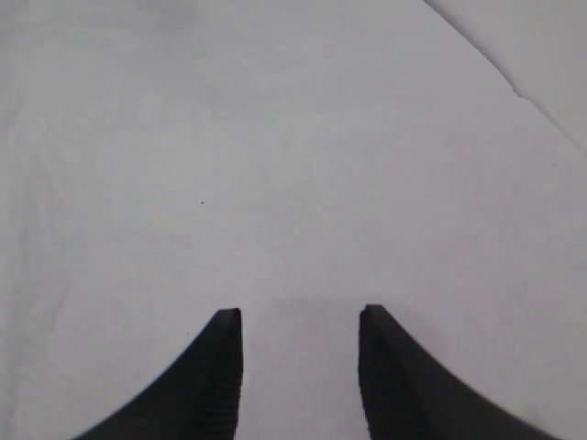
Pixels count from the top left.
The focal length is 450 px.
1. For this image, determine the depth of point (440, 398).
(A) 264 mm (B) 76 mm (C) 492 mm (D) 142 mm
B
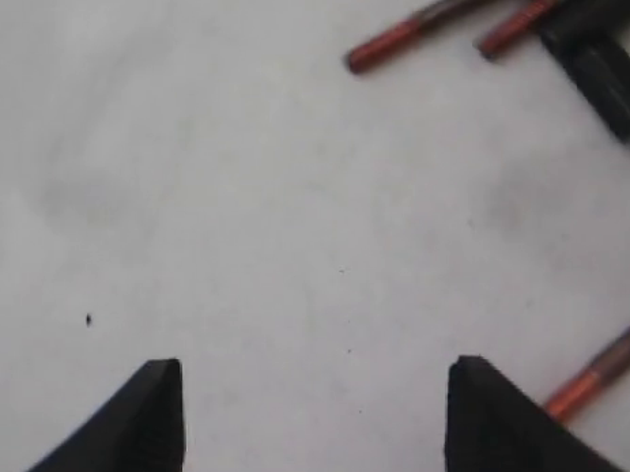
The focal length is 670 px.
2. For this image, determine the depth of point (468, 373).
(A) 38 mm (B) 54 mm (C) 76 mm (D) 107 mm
D
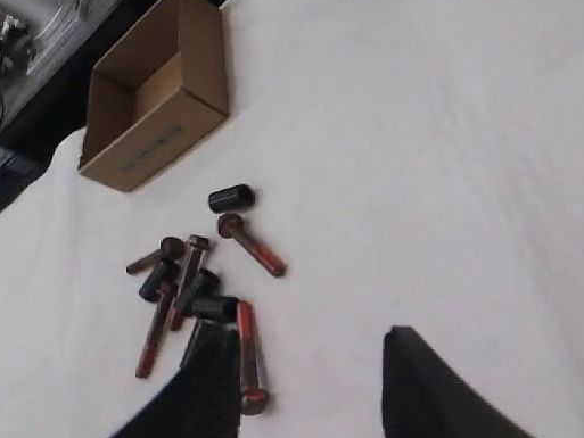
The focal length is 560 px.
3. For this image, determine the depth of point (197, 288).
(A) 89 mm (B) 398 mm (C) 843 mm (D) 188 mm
B
